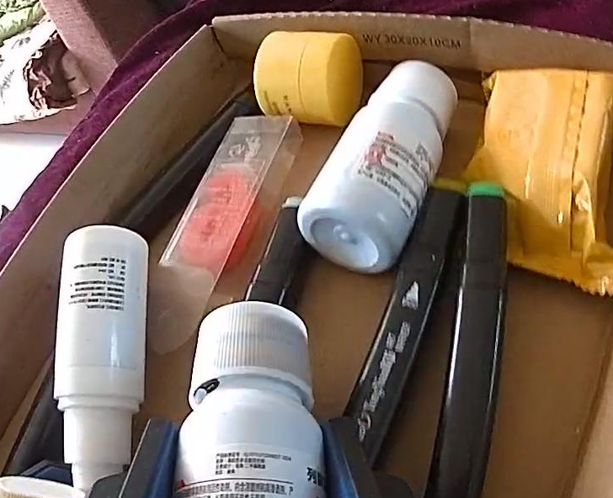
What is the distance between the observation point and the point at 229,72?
0.807 feet

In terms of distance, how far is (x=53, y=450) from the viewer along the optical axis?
0.152 m

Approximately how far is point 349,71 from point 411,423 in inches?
5.21

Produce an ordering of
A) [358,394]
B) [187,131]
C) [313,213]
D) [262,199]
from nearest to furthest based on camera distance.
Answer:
[358,394], [313,213], [262,199], [187,131]

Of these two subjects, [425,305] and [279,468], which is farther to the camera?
[425,305]

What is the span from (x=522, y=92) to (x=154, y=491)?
16.0 cm

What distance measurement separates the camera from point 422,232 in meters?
0.146

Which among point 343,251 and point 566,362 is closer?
point 566,362

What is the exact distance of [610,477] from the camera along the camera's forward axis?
94 millimetres

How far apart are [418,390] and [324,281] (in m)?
0.050

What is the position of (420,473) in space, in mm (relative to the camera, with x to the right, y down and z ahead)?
(31, 57, 123)

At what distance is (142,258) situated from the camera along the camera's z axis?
164 mm

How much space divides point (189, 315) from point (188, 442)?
0.236 feet

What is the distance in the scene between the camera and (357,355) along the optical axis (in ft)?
0.497

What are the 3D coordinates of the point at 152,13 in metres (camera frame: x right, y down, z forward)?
(-0.376, -0.621, 1.205)

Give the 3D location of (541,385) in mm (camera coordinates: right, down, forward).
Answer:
(67, 36, 132)

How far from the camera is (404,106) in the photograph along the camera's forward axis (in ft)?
0.542

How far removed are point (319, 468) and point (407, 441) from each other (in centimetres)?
3.8

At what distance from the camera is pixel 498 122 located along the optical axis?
0.531 ft

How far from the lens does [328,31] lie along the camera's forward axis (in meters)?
0.206

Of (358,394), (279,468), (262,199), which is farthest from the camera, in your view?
(262,199)

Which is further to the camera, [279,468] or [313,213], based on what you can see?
[313,213]

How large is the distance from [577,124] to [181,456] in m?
0.145
